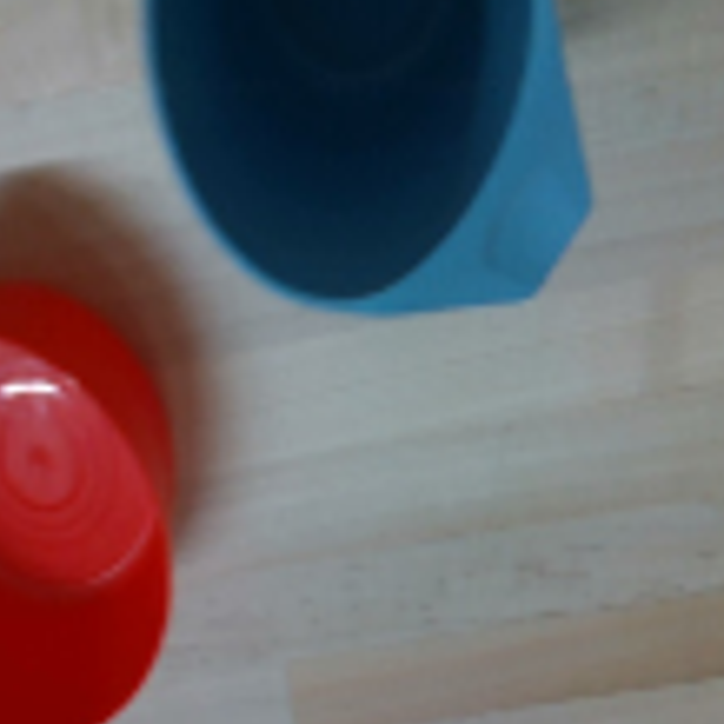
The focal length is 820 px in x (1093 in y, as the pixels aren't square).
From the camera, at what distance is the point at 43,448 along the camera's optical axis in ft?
1.015

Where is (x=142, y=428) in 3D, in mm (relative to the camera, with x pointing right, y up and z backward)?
(-75, -17, -281)

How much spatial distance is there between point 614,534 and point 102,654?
0.650 feet

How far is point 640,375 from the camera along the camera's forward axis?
29.4 cm

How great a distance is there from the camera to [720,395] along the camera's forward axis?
0.296 meters

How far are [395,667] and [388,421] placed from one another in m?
0.087

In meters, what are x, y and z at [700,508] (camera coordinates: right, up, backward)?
(0.128, -0.041, -0.309)

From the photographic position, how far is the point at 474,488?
311mm

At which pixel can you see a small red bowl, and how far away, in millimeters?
[56, 508], 318 millimeters

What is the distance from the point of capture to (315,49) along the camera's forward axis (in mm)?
253

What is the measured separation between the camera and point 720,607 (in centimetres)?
32.2

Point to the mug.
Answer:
(368,109)

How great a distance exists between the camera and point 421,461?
12.15 inches

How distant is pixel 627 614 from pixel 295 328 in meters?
0.158

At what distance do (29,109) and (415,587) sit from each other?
0.191 m

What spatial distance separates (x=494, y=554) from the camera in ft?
1.053
